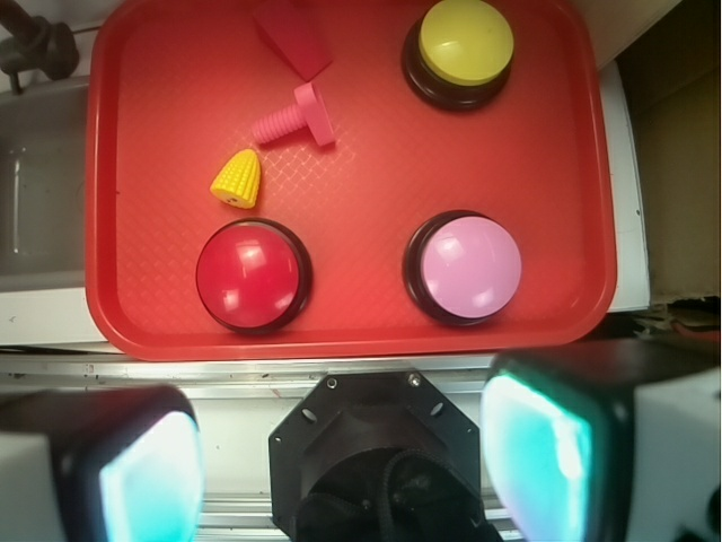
the yellow button at (463, 52) ↔ the red tray at (349, 136) distance (centimeters): 10.4
the pink screw toy at (298, 117) observed depth (centimeters): 27.1
farther target (the red button at (252, 273), the red tray at (349, 136)): red tray
real distance the pink button at (465, 268) to the red button at (252, 273) (centimeters): 14.8
